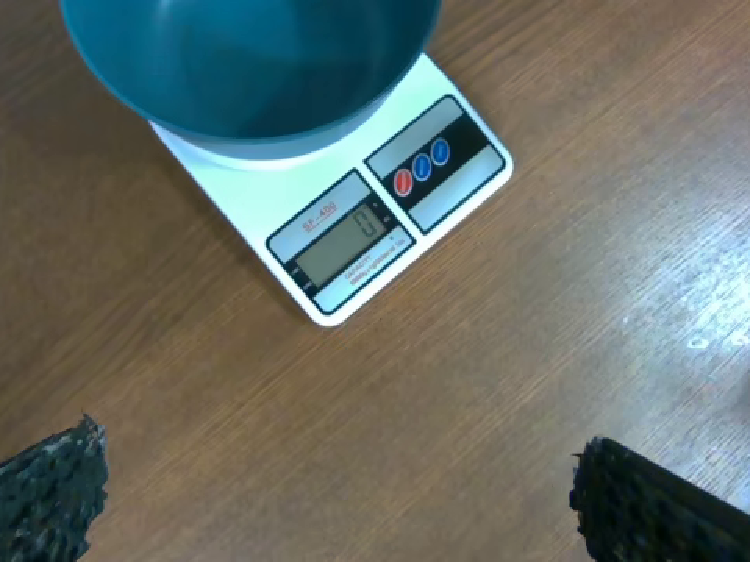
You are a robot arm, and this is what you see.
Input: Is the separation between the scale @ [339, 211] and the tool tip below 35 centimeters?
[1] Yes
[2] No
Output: 1
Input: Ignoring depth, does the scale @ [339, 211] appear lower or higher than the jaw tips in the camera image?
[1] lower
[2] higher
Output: 2
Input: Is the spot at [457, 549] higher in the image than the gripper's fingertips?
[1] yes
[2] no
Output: 2
